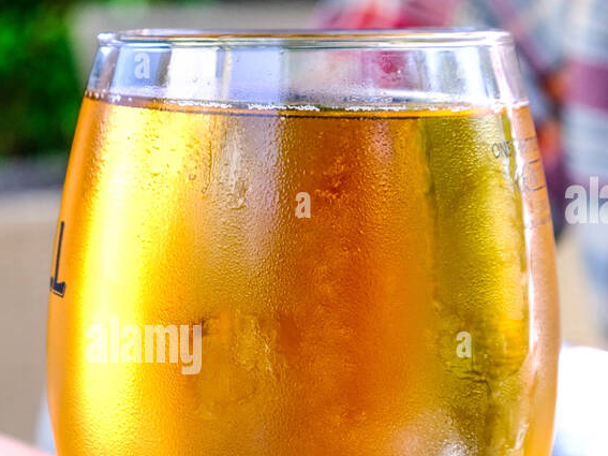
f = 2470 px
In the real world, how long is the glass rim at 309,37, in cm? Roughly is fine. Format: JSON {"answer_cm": 7}
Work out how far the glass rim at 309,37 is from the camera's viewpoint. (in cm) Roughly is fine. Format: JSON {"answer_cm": 40}
